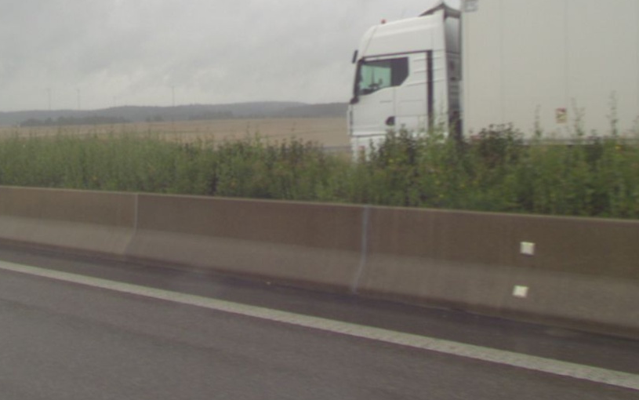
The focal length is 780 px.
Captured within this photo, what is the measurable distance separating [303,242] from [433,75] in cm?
865

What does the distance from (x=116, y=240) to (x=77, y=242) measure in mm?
815

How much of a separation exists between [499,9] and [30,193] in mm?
9194

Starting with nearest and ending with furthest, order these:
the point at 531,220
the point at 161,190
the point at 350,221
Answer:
the point at 531,220 < the point at 350,221 < the point at 161,190

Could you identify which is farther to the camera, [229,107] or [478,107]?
[478,107]

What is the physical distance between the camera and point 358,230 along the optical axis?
7.68m

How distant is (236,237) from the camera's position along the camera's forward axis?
8597 millimetres

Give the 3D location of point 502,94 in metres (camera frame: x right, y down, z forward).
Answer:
(3.42, -1.94, 14.86)

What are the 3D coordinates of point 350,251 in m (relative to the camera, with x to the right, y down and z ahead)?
(0.29, 0.48, 7.71)

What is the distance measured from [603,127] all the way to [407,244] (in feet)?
25.5

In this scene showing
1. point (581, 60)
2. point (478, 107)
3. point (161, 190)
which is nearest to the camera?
point (161, 190)

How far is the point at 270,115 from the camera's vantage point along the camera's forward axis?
928cm

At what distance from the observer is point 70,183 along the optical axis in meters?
11.4

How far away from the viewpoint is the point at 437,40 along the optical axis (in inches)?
618

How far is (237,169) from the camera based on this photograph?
369 inches

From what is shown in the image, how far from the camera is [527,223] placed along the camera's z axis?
663 centimetres

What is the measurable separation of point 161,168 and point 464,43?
750 cm

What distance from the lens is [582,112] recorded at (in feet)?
45.7

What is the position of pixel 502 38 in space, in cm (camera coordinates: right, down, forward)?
(345, -297, 1483)

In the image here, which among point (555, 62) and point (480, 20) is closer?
point (555, 62)

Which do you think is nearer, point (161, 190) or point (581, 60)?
point (161, 190)

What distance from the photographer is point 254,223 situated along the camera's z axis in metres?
8.46

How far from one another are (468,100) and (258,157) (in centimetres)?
692
